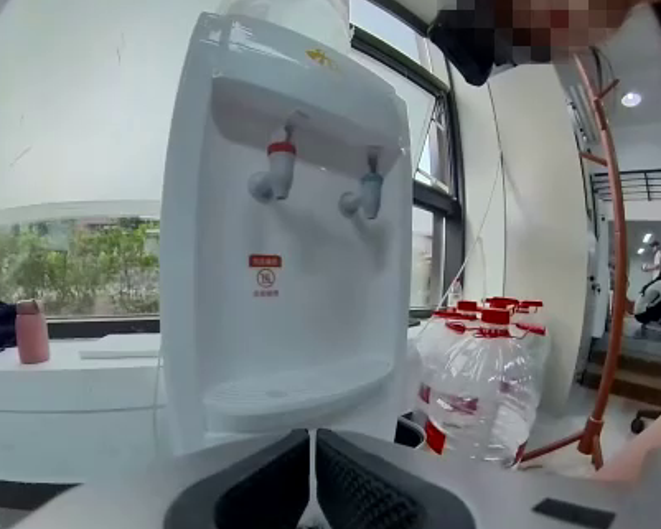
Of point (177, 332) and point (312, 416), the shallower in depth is point (177, 332).
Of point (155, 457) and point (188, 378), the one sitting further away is point (155, 457).
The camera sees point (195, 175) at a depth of 18.1 cm.
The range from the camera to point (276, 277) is 24.5 cm.
